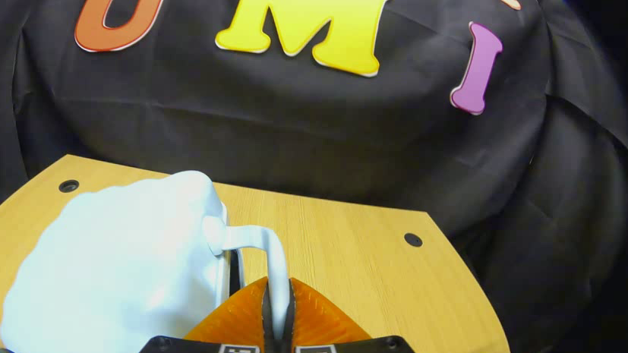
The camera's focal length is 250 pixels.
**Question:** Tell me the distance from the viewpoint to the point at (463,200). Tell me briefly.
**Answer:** 26.5 inches, roughly.

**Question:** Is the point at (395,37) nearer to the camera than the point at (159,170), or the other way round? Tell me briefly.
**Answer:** The point at (395,37), it seems.

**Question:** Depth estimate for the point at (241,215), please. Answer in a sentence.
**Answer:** I'd estimate 18.3 inches.

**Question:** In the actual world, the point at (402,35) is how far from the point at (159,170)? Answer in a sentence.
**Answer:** That's roughly 26.9 inches.

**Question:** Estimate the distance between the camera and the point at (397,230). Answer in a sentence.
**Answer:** I'd say 21.8 inches.

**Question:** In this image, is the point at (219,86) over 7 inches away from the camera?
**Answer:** yes

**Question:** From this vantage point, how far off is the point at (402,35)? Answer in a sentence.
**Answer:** That's 16.9 inches.

